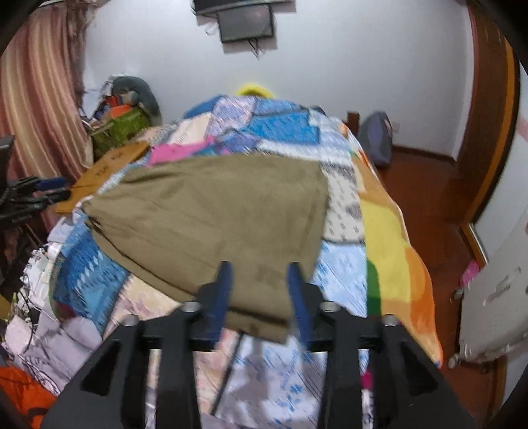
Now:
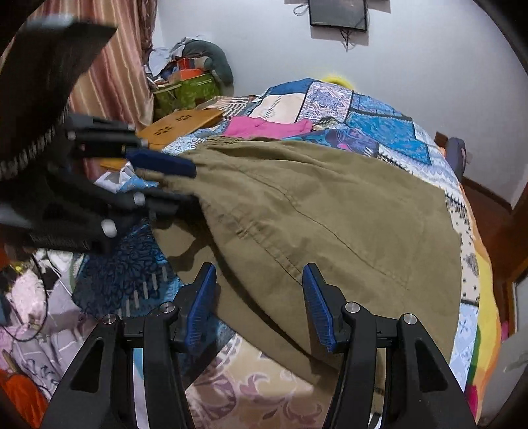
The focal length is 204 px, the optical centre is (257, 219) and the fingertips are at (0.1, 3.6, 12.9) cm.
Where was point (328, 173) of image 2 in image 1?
[200, 178]
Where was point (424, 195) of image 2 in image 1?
[294, 171]
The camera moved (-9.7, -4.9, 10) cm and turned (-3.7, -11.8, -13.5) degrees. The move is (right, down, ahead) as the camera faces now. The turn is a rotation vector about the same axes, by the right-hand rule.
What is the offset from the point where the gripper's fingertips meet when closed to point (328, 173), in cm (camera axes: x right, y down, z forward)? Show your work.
In image 1: (200, 178)
Lens distortion: too large to triangulate
Depth: about 19.8 cm
Right of the camera: about 7.3 cm
Down from the camera: about -4.7 cm
Offset = (right, down, depth) - fingertips = (7.3, -4.7, 19.8) - (0.1, 3.6, 12.9) = (7.2, -8.3, 6.9) cm
Would closing now pinch that exact spot? no
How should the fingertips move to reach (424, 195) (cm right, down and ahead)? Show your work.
In image 1: (294, 171)
Lens distortion: too large to triangulate
Depth: about 22.0 cm
Right of the camera: about 24.0 cm
Down from the camera: about -3.4 cm
Offset = (right, down, depth) - fingertips = (24.0, -3.4, 22.0) - (0.1, 3.6, 12.9) = (23.9, -7.0, 9.1) cm
Would closing now pinch that exact spot? no
